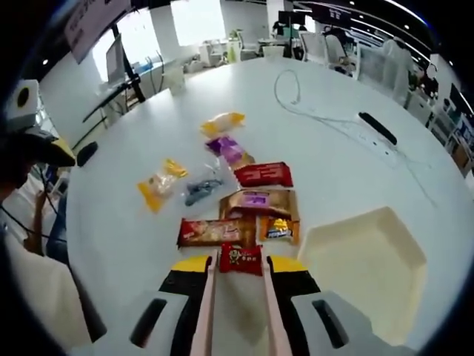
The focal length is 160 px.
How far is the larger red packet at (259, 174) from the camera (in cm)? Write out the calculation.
Actual size ≈ 7.1 cm
Edges: (234, 174), (290, 174)
Apparent size = 290 - 234 = 56 px
Distance from the camera = focal length · actual size / apparent size = 160 · 7.1 / 56 = 20.3 cm
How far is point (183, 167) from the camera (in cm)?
22.5
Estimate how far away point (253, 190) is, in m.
0.173
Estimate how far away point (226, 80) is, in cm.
44.5
